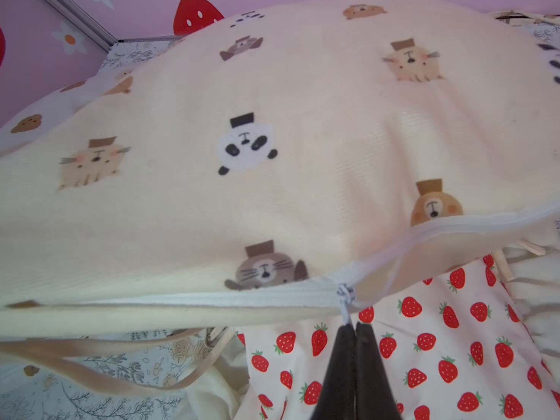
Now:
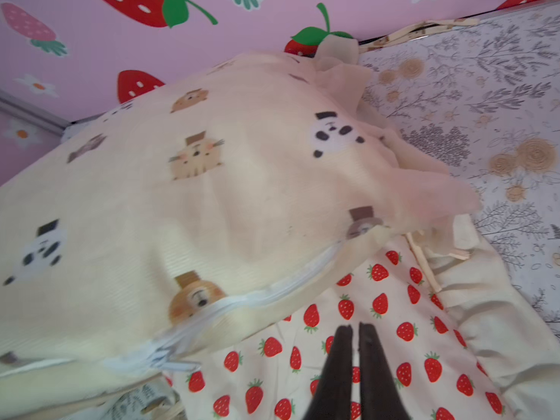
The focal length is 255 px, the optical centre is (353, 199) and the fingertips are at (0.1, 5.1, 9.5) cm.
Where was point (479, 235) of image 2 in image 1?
[558, 235]
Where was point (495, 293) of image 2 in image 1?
out of view
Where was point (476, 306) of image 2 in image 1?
[543, 305]
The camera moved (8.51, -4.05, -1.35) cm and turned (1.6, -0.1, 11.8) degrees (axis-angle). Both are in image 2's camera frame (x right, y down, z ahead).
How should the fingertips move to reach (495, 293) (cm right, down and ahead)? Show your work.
Match in image 1: out of view, so can't triangulate
Depth ≈ 28.3 cm
Right of the camera ≈ 15.7 cm
Down from the camera ≈ 9.7 cm
From the fingertips = (right, down, depth) - fingertips = (15.7, 9.7, 28.3) - (0.1, 5.1, 9.5) = (15.6, 4.6, 18.8) cm
Between the fingers? no
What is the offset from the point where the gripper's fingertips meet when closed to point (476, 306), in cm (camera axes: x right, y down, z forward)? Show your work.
Match in image 1: (543, 305)
Lens distortion: small
Without the rotation = (543, 305) rotated by (-1.6, 0.1, -11.8) degrees = (564, 272)
Shift in x = 564 - 476 = 88 px
Pixels from centre = 564 - 353 = 211 px
Depth = (focal length · move right - pixels from centre · move ahead) / shift = (255 · 8.51 - 211 · (-1.35)) / 88 = (2170.05 - (-284.85)) / 88 = 2454.9 / 88 = 27.9 cm
Right of the camera ≈ 13.5 cm
Down from the camera ≈ 10.9 cm
From the fingertips = (right, down, depth) - fingertips = (13.5, 10.9, 27.9) - (0.1, 5.1, 9.5) = (13.4, 5.8, 18.4) cm
Between the fingers? no
